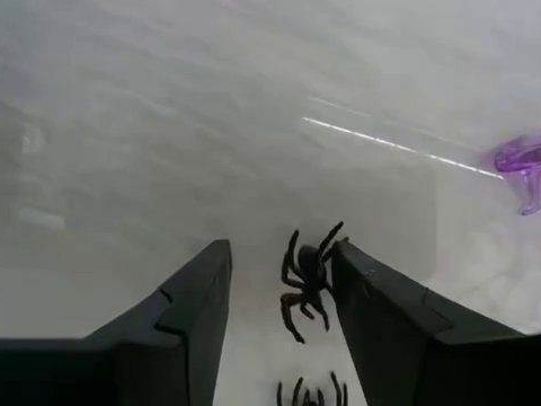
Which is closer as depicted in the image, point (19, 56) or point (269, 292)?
point (19, 56)

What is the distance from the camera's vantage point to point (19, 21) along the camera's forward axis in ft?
0.248

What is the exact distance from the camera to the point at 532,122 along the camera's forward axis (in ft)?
0.316

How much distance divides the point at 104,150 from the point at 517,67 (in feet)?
0.337

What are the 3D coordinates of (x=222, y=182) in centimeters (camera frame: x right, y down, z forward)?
(-1.2, -0.5, 8.9)

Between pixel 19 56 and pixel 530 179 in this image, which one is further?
pixel 530 179

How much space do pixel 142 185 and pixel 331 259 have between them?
0.175 ft

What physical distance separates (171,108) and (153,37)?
0.016 metres

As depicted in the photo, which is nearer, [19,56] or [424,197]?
[19,56]

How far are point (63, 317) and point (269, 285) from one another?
0.054 m

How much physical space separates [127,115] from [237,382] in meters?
0.078

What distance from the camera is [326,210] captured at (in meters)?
0.095

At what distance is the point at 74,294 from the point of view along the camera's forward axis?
0.299 ft

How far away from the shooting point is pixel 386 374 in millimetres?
76

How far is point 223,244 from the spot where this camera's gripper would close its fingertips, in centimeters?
2.3

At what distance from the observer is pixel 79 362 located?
3.3cm

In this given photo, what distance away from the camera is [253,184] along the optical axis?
0.091 meters

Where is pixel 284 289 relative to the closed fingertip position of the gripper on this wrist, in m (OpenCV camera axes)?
(-0.002, 0.005, -0.011)

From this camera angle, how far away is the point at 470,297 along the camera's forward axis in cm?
10.7

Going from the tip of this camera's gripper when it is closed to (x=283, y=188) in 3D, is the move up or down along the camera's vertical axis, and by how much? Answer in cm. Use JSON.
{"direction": "up", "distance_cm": 2.2}

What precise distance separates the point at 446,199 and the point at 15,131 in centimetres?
10.7

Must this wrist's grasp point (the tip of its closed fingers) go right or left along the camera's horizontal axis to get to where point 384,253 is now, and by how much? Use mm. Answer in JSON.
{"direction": "right", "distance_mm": 25}

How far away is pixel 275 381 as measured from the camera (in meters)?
0.105

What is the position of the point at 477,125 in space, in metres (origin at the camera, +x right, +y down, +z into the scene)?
(0.052, -0.020, 0.095)

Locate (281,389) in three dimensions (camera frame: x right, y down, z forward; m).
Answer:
(0.003, 0.054, 0.107)
